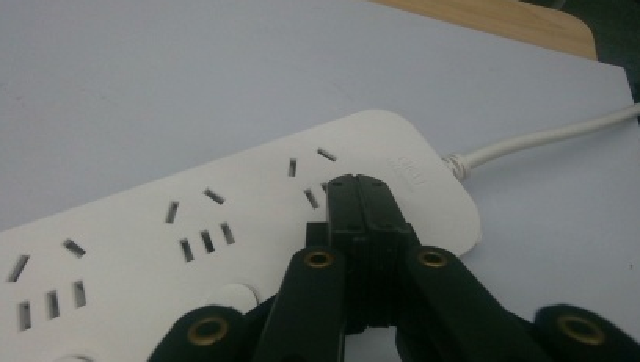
- The spot at <40, 159> — depth?
- 6.0 in
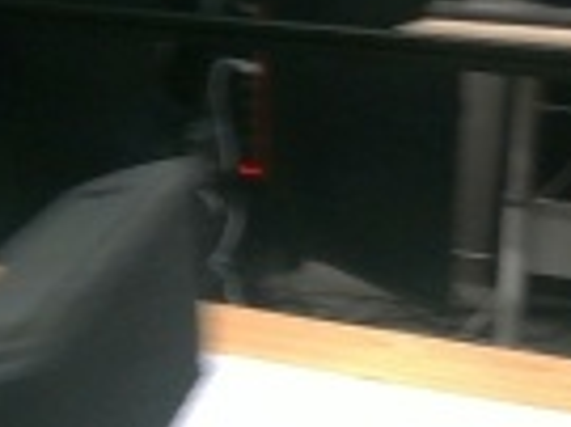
- The spot at <551, 399> — depth?
- 17.7 in
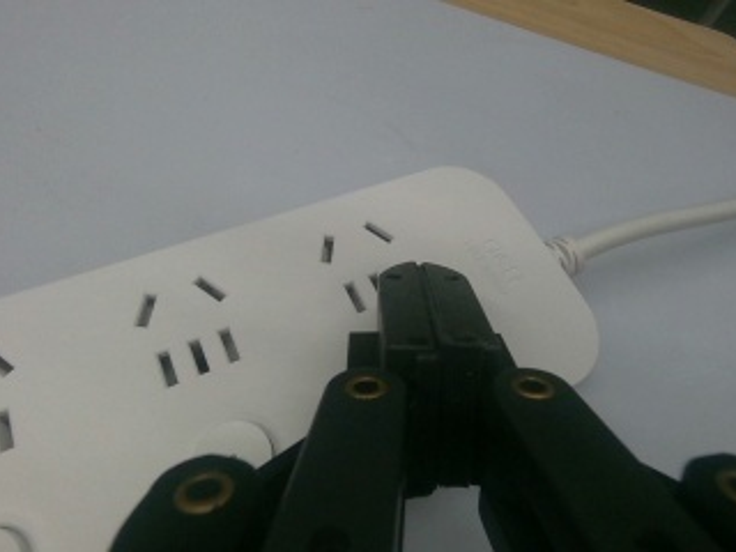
- The spot at <725, 81> — depth?
- 10.9 in
